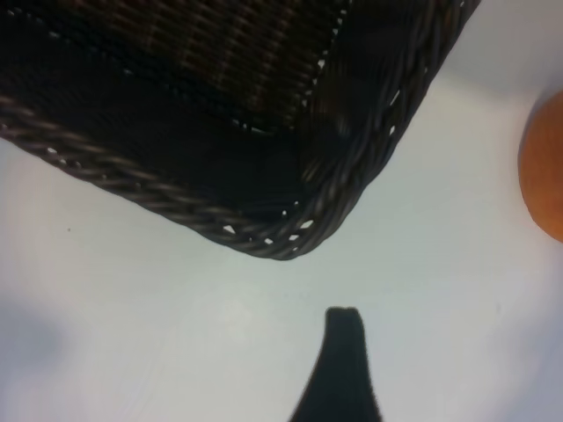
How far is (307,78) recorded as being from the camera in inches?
8.70

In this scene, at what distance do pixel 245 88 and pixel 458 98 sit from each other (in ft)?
0.343

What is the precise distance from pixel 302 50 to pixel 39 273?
0.177m

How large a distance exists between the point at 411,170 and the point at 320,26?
0.083 metres

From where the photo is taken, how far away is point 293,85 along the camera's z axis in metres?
0.222

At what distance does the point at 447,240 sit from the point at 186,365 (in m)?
0.148

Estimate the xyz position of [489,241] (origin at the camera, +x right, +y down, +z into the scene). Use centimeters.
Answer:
(10.2, 2.0, 22.6)

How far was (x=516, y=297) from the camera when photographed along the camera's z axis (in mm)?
227

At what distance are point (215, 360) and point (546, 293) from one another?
0.558ft

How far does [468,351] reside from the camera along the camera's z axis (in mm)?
230

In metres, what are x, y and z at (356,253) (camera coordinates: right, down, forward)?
(0.037, 0.027, 0.229)

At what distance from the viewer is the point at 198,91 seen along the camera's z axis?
0.728 ft

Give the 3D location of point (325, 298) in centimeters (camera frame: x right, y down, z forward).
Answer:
(2.1, 5.0, 23.1)

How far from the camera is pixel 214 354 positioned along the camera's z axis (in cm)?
23.4

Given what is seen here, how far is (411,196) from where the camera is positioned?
226mm

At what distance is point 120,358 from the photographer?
0.777 feet

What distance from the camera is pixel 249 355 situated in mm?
234

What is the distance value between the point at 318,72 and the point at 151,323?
15.3cm
